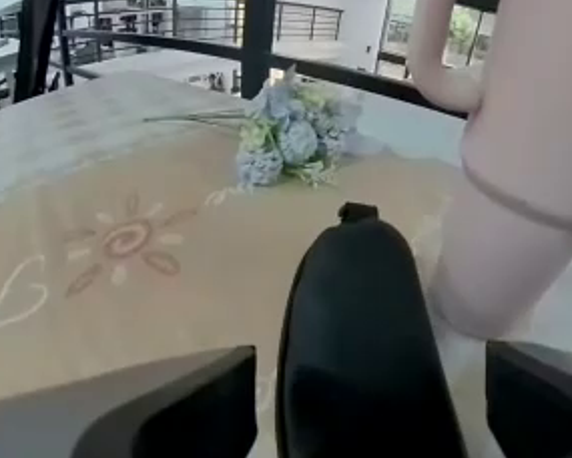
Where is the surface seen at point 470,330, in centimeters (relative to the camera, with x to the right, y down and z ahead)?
(11.8, 7.2, 17.1)

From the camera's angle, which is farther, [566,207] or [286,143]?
[286,143]

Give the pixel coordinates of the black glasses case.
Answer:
[366,396]

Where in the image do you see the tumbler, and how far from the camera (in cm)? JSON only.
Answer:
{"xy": [566, 55], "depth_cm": 6.9}

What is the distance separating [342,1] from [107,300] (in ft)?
31.196

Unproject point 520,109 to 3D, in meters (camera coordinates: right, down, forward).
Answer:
(0.096, -0.051, 0.094)

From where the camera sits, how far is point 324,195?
31.0cm

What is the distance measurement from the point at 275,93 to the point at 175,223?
0.157 m

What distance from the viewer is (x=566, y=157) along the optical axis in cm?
8.6

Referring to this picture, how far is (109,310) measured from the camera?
0.205 metres

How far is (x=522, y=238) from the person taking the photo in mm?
117

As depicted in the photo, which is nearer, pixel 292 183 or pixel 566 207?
pixel 566 207

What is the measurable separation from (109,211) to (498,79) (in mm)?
329

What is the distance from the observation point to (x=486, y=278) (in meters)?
0.143

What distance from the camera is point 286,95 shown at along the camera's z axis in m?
0.296

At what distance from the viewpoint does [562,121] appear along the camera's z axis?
0.081 meters

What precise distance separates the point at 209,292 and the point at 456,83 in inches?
7.94

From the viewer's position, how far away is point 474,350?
6.50 inches

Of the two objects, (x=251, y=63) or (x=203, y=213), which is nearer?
(x=203, y=213)
